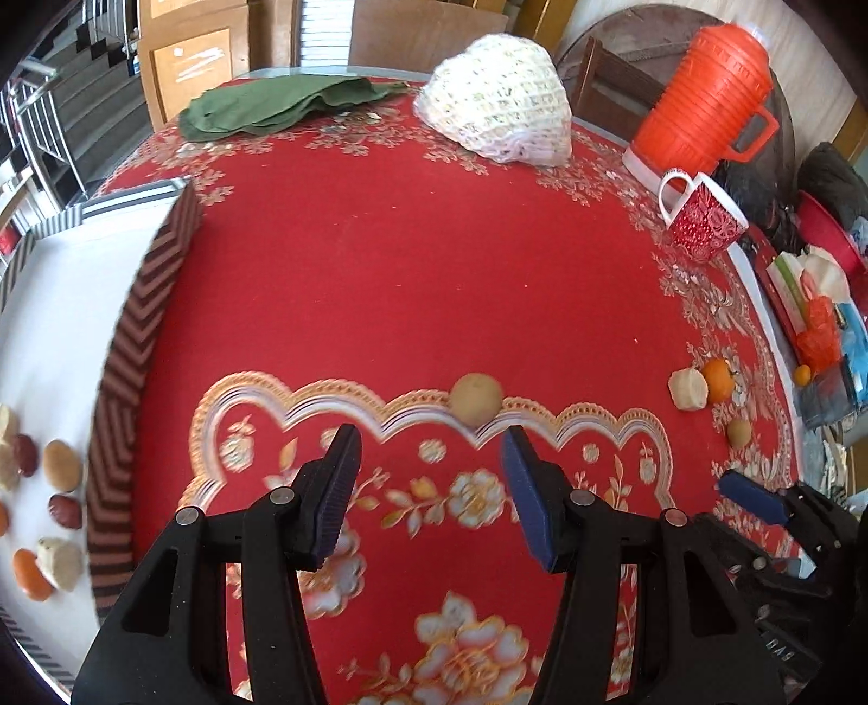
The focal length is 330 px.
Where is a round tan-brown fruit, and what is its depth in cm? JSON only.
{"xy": [477, 401], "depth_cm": 14.4}
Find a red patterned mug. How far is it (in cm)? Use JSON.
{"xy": [702, 219], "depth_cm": 24.7}
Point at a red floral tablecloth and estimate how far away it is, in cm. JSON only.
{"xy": [422, 260], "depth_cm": 20.0}
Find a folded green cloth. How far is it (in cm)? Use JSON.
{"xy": [272, 104], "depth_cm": 23.9}
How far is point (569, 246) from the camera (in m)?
0.238
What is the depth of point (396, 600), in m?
0.116
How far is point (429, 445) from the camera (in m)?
0.151
